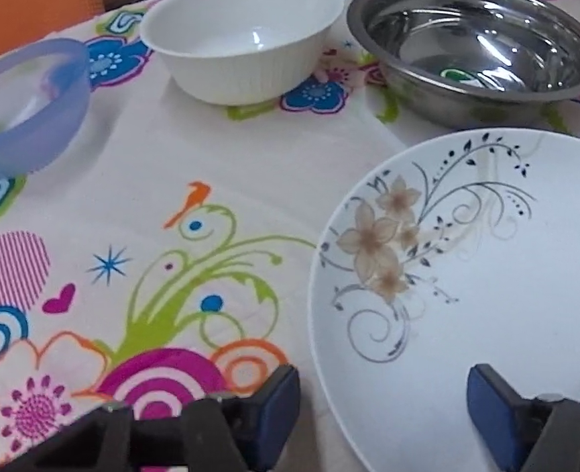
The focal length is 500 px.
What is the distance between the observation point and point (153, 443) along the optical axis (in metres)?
0.095

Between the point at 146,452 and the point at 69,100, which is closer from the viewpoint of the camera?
the point at 146,452

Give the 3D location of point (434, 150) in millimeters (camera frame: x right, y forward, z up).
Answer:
(58, 194, 35)

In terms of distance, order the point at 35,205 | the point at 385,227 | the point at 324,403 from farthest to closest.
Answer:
the point at 35,205, the point at 385,227, the point at 324,403

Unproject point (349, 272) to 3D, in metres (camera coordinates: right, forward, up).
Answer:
(0.021, 0.172, -0.013)

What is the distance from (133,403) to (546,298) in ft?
0.535

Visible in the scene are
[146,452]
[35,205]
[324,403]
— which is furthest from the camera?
[35,205]

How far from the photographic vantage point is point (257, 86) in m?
0.250

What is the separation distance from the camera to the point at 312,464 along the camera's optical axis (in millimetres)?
150

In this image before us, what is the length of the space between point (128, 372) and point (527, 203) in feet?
0.576

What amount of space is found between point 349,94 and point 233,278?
13.5 cm

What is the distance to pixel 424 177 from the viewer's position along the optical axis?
193mm

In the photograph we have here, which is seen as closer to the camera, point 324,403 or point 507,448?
point 507,448

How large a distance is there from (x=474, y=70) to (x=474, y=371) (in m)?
0.200

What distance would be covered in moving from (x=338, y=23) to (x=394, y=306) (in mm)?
238

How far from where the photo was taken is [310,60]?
0.836 ft

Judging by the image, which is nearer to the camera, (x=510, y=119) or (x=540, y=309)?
(x=540, y=309)

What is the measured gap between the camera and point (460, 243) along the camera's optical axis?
0.192 m

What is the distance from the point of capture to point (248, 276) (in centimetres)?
20.1

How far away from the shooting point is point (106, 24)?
0.370 meters

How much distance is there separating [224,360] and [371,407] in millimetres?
58

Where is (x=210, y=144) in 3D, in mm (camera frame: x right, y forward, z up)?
(-42, 255, 47)

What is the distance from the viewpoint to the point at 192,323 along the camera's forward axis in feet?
0.619
